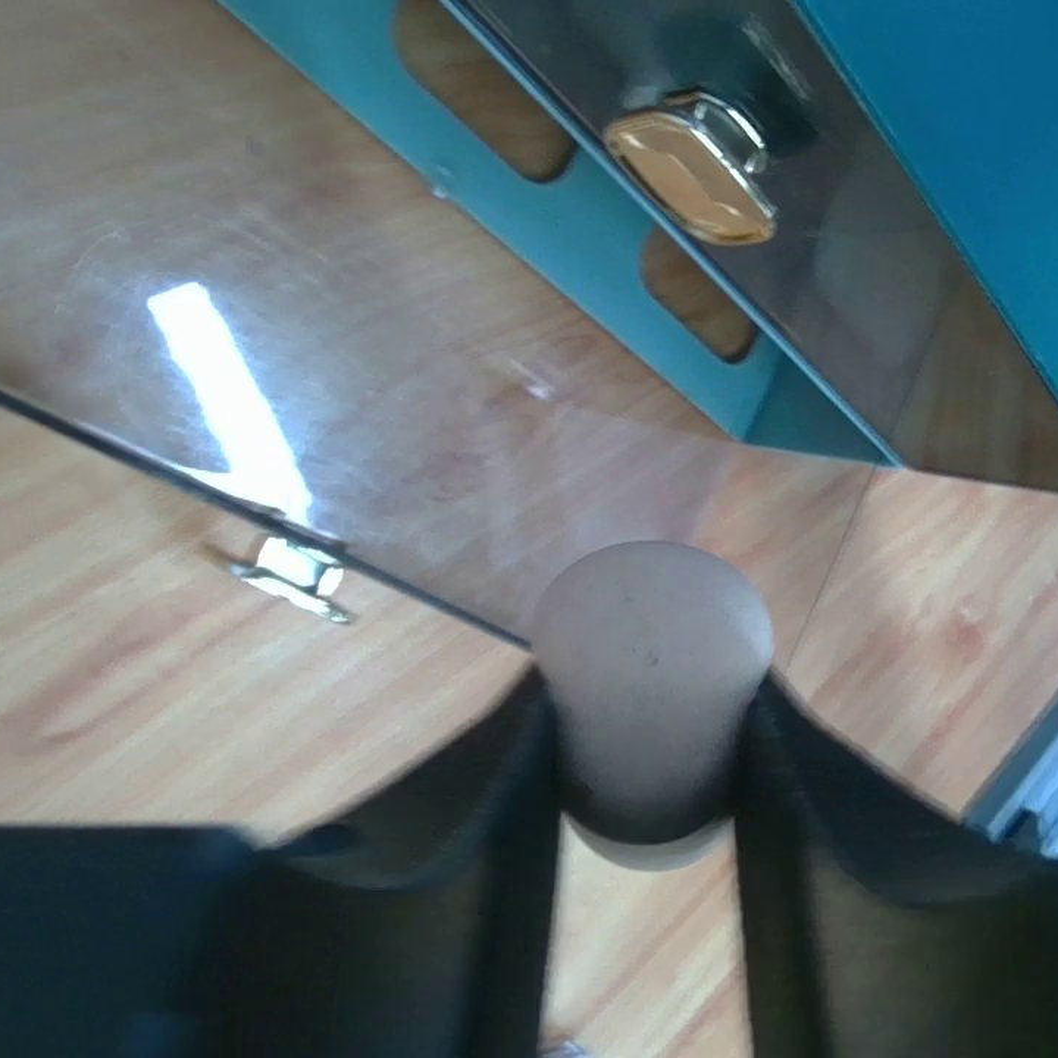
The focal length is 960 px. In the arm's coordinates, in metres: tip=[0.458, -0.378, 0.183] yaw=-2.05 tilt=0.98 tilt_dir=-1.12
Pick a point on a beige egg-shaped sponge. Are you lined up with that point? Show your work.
Beige egg-shaped sponge: at (651, 673)
Spot straight below the gripper: (267, 535)
Gap right in the image ≈ -0.020 m (measured in the arm's xy plane; from this camera angle, the point appears right of the landing spot)
Gap up in the image ≈ 0.006 m (measured in the arm's xy plane; from this camera angle, the point appears below the landing spot)
Image right, in the arm's axes = (cos(yaw), sin(yaw)) = (cos(-2.05), sin(-2.05)) = (-0.461, -0.887)
Image up, in the arm's axes = (-sin(yaw), cos(yaw)) = (0.887, -0.461)
Move = gap right × image right + gap up × image up = -0.020 × (-0.461, -0.887) + 0.006 × (0.887, -0.461) = (0.015, 0.015) m
Target = tip + move = (0.458, -0.378) + (0.015, 0.015) = (0.473, -0.363) m
Distance to move = √(0.015² + 0.015²) = 0.021 m
Lined up (within 0.02 m)? 0.021 ≥ 0.02, so no
